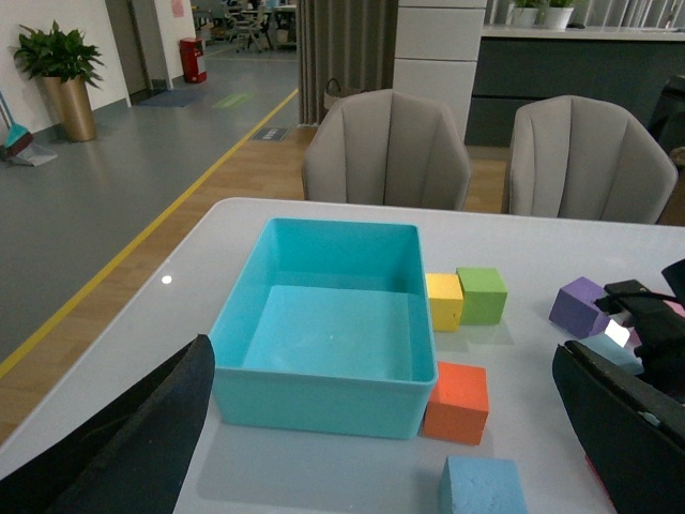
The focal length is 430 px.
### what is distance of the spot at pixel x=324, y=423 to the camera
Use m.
Maybe 0.45 m.

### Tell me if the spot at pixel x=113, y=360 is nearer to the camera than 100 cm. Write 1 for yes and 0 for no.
1

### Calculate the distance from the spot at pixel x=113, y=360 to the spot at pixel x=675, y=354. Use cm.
Straight line: 63 cm.

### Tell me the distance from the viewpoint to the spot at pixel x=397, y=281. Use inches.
Its depth is about 27 in.

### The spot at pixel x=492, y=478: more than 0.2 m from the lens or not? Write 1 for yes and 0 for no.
1

